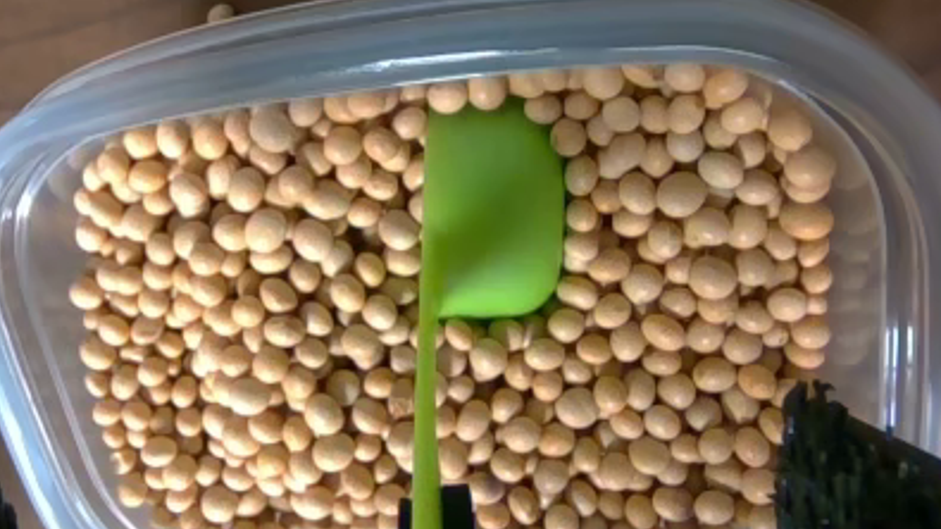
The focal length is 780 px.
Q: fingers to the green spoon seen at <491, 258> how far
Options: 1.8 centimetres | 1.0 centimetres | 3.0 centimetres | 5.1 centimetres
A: 5.1 centimetres
